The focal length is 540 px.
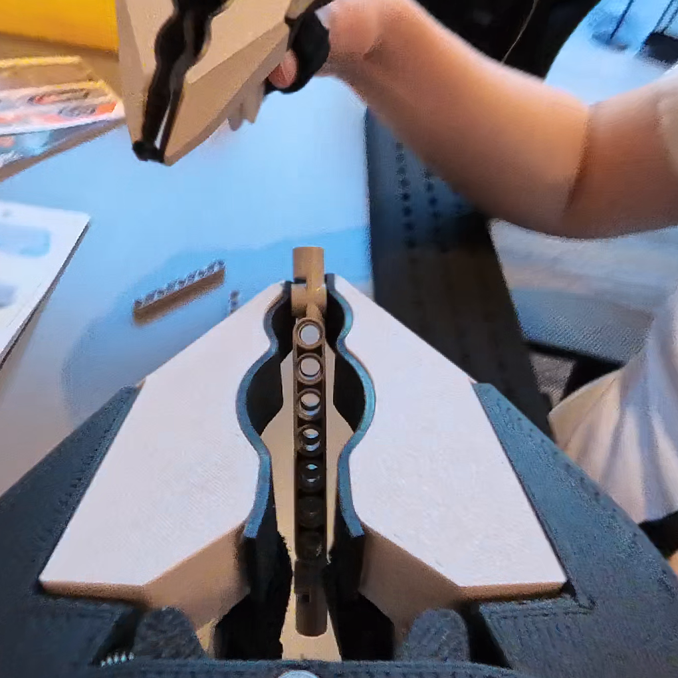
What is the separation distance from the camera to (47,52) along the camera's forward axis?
1.748ft

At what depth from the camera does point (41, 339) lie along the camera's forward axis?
30.2 cm

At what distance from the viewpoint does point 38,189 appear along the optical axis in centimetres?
38.8

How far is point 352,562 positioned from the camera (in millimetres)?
76

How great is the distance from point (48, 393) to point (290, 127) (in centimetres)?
36.6

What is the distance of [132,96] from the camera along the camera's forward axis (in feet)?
0.56

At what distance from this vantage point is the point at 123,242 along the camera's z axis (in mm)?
370

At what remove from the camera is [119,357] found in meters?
0.30

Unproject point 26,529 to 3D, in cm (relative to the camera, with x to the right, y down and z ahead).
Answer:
(-4.2, 2.5, 6.9)

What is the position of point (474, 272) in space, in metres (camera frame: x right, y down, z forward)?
(0.097, -0.049, 0.396)

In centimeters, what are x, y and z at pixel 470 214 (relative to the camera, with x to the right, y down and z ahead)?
(10.7, -10.4, 45.0)

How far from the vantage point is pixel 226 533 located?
0.230ft

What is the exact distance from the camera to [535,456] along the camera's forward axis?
83mm
